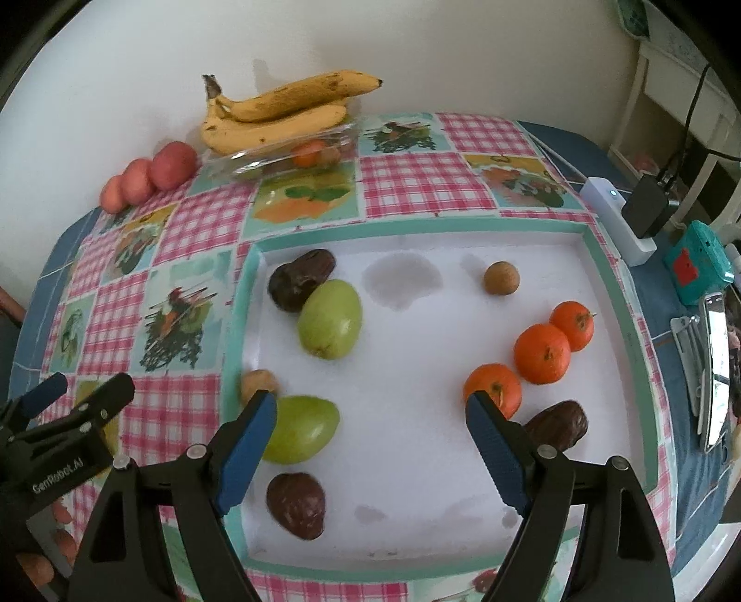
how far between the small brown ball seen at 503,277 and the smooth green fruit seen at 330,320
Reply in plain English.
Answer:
12.1 cm
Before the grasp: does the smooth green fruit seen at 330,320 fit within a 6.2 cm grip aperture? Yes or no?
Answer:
yes
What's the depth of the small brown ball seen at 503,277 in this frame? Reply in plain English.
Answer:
Around 18.2 cm.
